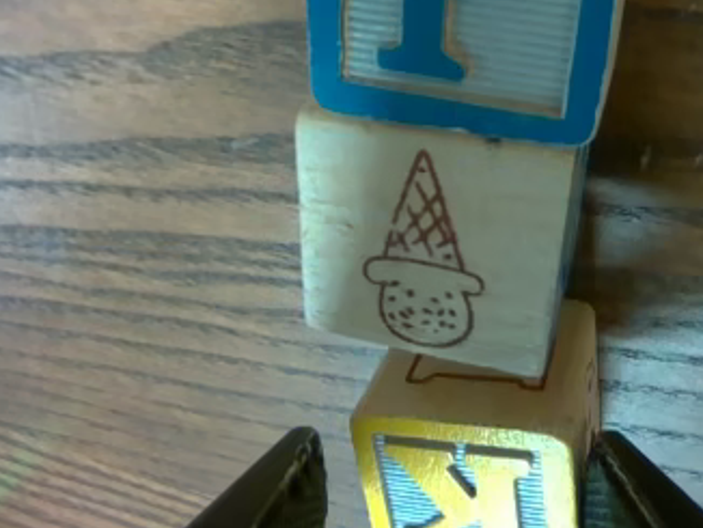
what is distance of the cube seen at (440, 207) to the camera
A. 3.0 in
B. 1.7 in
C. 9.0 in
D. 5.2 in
A.
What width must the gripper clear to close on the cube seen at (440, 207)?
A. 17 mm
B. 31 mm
B.
